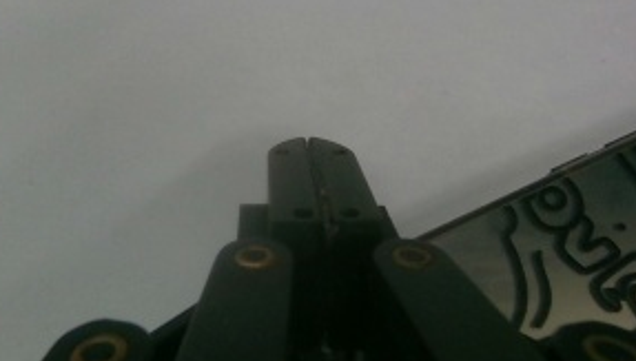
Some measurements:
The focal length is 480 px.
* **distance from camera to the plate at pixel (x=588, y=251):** 10 cm
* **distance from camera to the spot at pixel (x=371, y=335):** 7 cm
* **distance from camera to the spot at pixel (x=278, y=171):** 9 cm
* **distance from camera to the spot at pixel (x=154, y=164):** 11 cm
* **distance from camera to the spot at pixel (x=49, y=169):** 11 cm
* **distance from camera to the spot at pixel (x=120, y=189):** 11 cm
